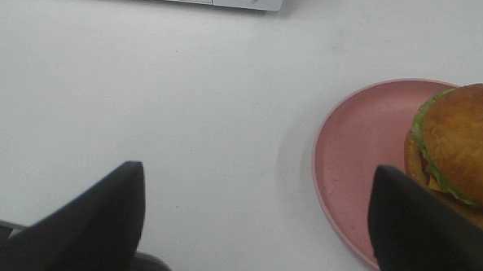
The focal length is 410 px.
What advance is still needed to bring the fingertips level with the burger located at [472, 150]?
14.2 cm

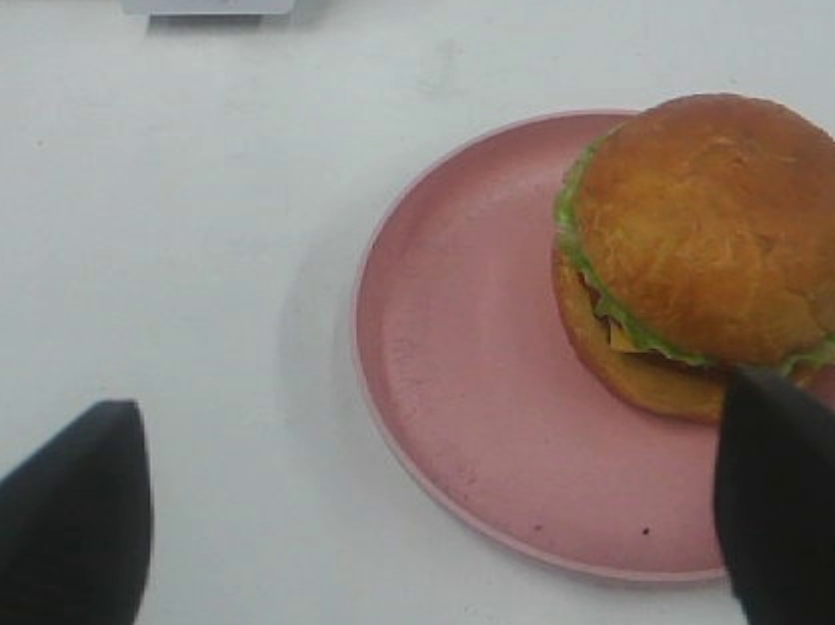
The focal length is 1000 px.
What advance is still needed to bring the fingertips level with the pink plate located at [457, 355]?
25.6 cm

